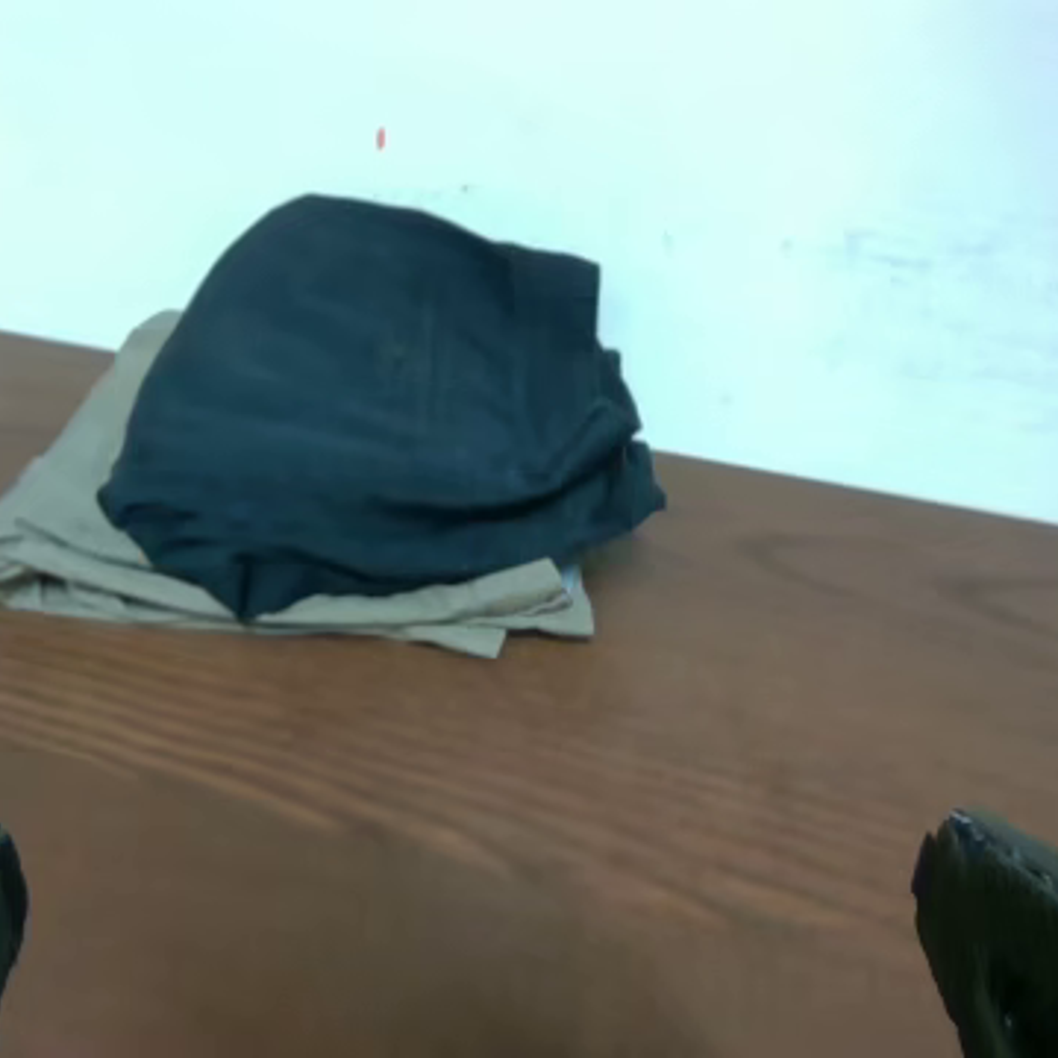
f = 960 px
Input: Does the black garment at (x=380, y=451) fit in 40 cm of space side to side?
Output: yes
